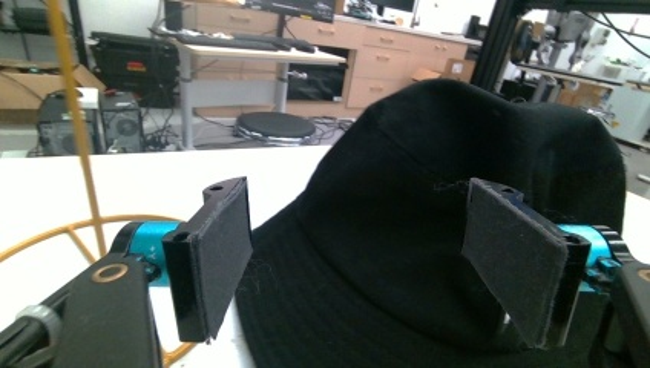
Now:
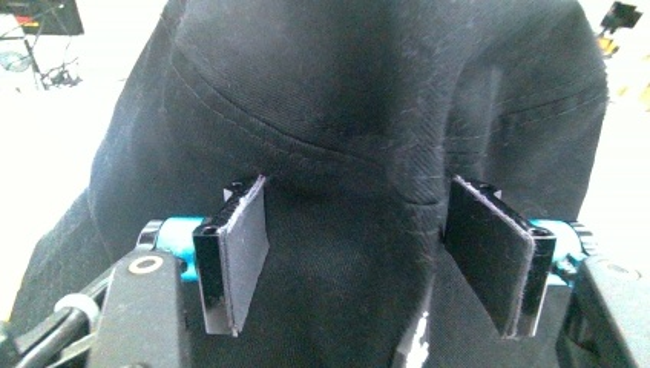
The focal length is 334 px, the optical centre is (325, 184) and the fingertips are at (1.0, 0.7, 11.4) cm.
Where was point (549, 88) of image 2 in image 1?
[584, 163]
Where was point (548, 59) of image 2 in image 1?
[582, 147]
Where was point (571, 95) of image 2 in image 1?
[599, 168]
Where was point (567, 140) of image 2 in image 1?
[600, 195]
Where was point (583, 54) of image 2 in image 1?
[604, 146]
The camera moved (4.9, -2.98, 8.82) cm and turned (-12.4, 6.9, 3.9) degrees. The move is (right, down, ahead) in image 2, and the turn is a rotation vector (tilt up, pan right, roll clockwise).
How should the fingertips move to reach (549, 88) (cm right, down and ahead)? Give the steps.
Same point in image 1: (584, 163)
Lens distortion: small, but there's too little parallax to triangulate reliably
Depth by eye ≈ 11.0 cm
Right of the camera = (x - centre x) × depth / focal length = (549 - 325) × 11.0 / 334 = 7.4 cm
Down from the camera = (y - centre y) × depth / focal length = (88 - 184) × 11.0 / 334 = -3.2 cm
From the fingertips = (right, down, depth) - fingertips = (7.4, -3.2, 11.0) - (1.0, 0.7, 11.4) = (6.4, -3.9, -0.4) cm
Between the fingers? no
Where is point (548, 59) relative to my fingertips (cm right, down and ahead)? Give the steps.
Same point in image 1: (582, 147)
Lens distortion: small, but there's too little parallax to triangulate reliably
Depth by eye ≈ 10.8 cm
Right of the camera = (x - centre x) × depth / focal length = (548 - 325) × 10.8 / 334 = 7.2 cm
Down from the camera = (y - centre y) × depth / focal length = (59 - 184) × 10.8 / 334 = -4.0 cm
From the fingertips = (right, down, depth) - fingertips = (7.2, -4.0, 10.8) - (1.0, 0.7, 11.4) = (6.2, -4.7, -0.6) cm
Between the fingers? no
